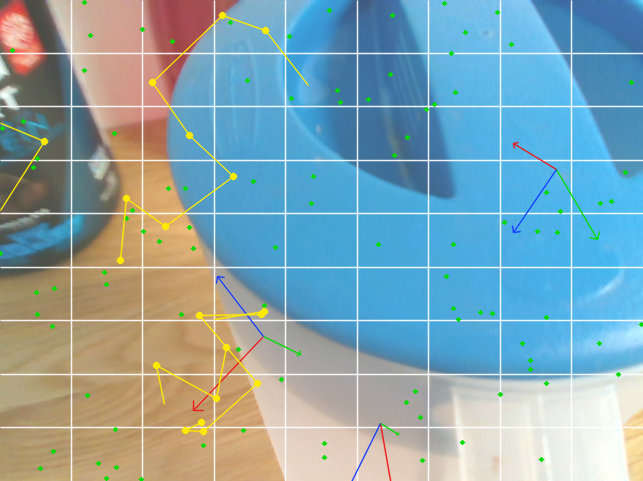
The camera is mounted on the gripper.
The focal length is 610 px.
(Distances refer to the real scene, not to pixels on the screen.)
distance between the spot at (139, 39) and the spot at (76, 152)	14.9 cm.
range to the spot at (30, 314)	41.3 cm.
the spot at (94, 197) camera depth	43.6 cm.
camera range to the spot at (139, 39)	50.9 cm.
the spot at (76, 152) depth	40.6 cm.
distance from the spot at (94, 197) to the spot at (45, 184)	4.5 cm.
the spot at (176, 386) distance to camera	37.0 cm.
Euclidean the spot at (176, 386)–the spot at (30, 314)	12.3 cm.
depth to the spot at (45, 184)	39.4 cm.
